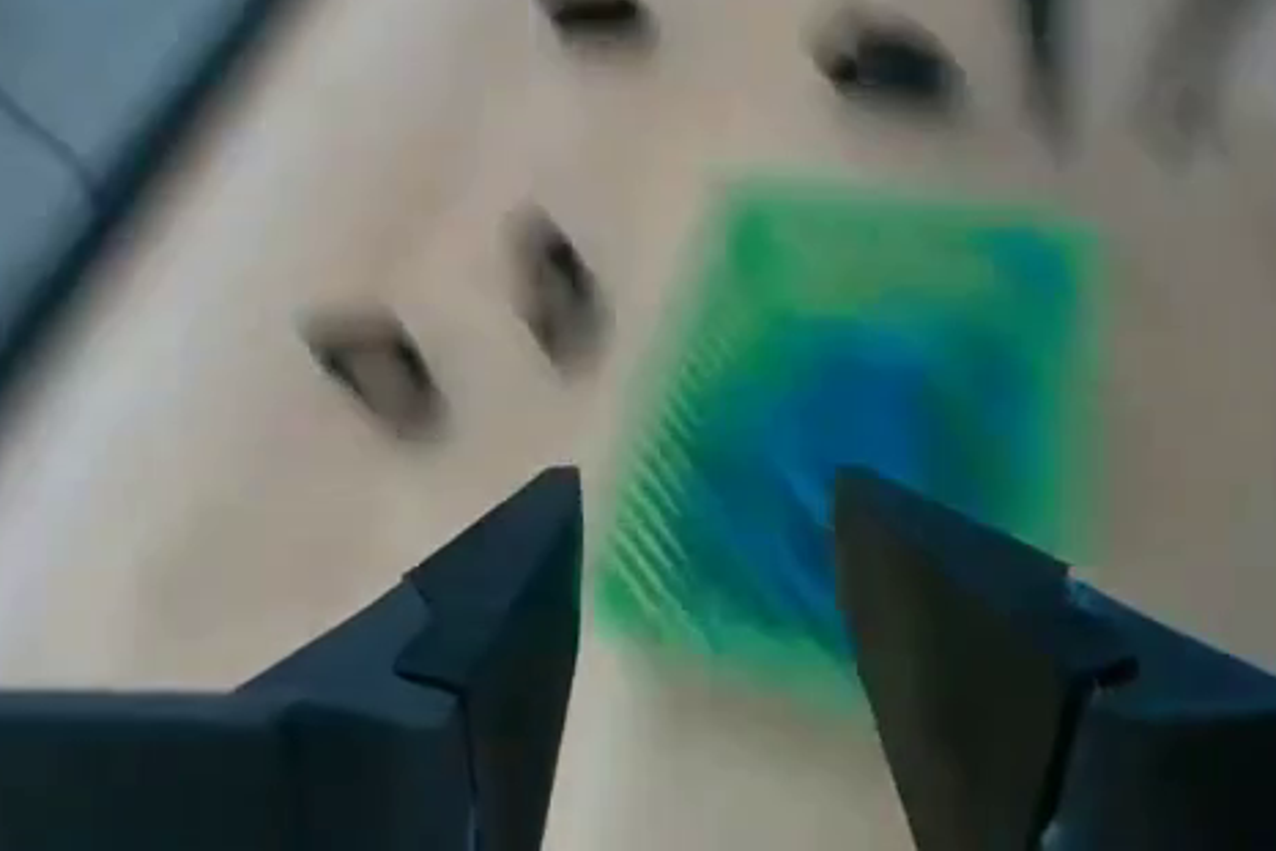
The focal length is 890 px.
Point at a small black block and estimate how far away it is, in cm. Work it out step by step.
Pixel: (362, 346)
Endpoints: (357, 392), (413, 336)
Apparent size = sqrt((413 - 357)^2 + (392 - 336)^2) = 79 px
Physical size: about 3.1 cm
Distance = focal length * physical size / apparent size = 890 * 3.1 / 79 = 34.9 cm
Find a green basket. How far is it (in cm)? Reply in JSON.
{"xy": [899, 261], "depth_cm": 28.8}
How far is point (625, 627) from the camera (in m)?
0.24
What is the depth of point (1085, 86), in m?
0.36
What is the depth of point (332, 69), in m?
0.47
